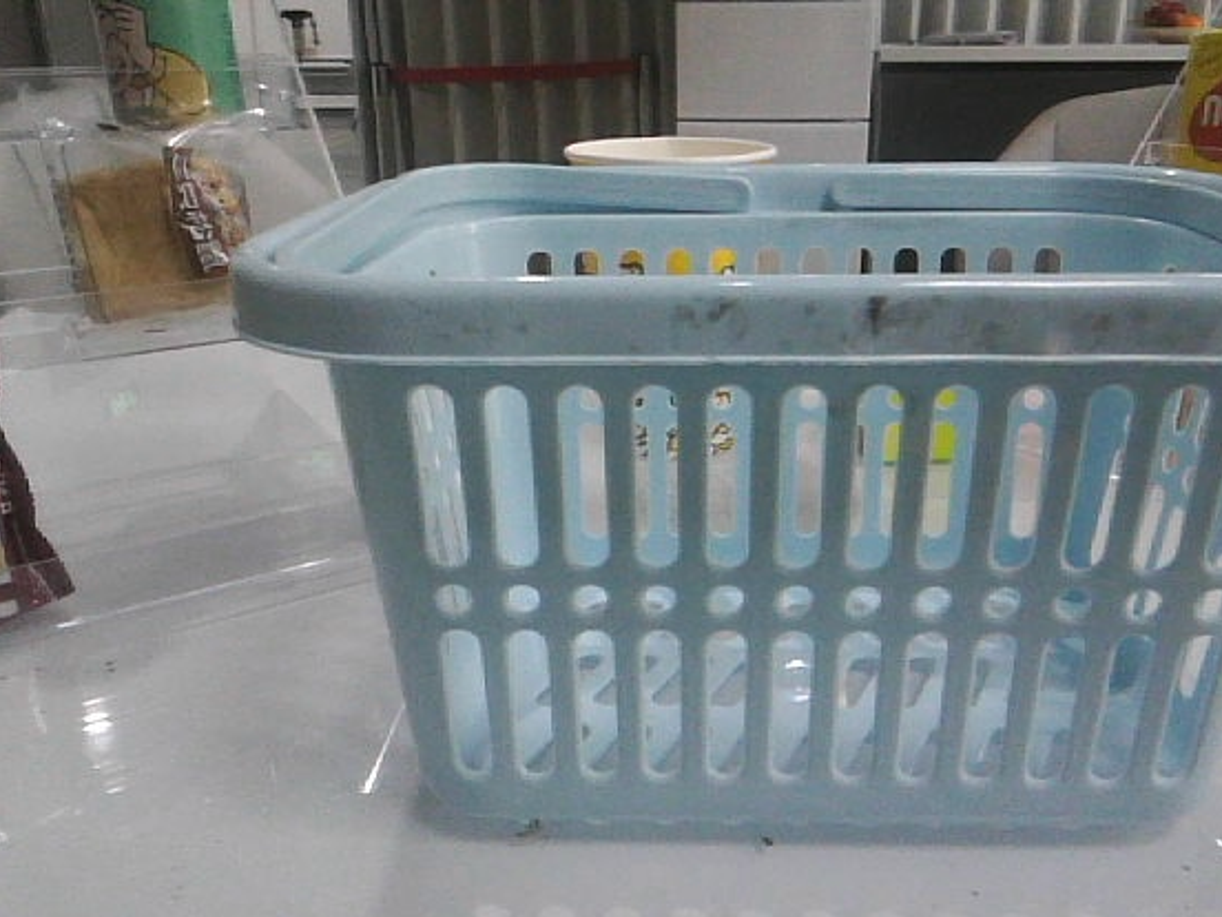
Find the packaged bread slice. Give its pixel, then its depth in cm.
(156, 202), 53.2 cm
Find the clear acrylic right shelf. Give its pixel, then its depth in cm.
(1167, 127), 65.6 cm
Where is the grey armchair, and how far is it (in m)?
(1125, 122), 1.653 m
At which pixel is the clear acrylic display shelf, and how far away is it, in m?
(171, 488), 0.616 m
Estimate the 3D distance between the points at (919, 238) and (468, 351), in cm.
25.8
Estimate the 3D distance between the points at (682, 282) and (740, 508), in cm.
6.9
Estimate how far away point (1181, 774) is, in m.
0.331
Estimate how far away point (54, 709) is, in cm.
41.3
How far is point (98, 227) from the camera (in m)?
0.525
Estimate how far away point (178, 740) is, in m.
0.397
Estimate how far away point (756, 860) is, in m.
0.340
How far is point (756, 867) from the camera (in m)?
0.337
